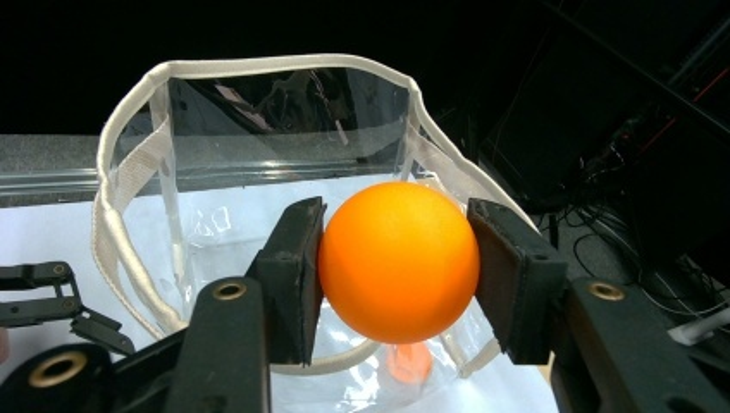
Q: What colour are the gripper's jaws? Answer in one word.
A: Black
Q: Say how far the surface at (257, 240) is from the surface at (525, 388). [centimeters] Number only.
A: 32.0
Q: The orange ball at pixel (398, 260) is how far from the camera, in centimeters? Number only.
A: 8.3
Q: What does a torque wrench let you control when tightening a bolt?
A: How much torque is applied
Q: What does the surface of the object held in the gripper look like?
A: Smooth and plain
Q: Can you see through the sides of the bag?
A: Yes, they are clear.
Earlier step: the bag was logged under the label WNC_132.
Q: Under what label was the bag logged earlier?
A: WNC_132
